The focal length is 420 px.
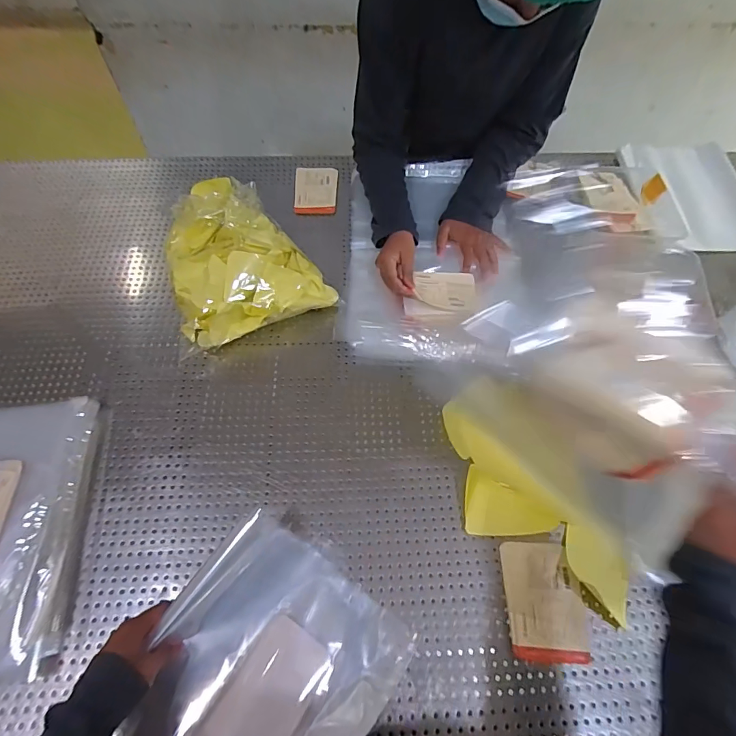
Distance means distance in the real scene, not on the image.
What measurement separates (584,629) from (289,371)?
537mm

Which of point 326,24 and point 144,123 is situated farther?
point 144,123

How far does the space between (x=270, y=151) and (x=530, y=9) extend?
117.2 cm

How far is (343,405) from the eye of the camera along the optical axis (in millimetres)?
671

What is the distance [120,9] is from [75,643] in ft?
4.72

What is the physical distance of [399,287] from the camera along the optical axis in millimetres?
724

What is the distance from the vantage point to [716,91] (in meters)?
1.43

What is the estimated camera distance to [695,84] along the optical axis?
55.47 inches

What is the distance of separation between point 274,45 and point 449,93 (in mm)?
756

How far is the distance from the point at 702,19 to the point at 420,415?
5.150 ft

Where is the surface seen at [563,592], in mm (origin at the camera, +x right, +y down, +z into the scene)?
(247, 284, 532)

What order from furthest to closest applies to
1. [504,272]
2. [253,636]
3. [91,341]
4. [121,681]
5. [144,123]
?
[144,123] > [91,341] > [504,272] > [253,636] > [121,681]

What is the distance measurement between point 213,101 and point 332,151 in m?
0.42

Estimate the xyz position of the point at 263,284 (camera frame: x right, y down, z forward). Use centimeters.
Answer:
(-17.1, -13.6, 68.8)

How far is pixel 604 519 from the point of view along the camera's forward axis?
543mm

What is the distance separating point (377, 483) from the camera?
61.6 cm

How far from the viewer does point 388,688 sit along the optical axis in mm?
477

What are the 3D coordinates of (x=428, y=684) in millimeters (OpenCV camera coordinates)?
(70, 368, 491)

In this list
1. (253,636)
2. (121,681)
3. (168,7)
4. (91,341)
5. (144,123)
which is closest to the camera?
(121,681)

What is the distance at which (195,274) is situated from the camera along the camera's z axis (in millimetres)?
674

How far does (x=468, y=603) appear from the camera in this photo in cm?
53.7

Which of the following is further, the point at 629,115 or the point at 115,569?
the point at 629,115

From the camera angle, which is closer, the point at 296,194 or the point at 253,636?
the point at 253,636
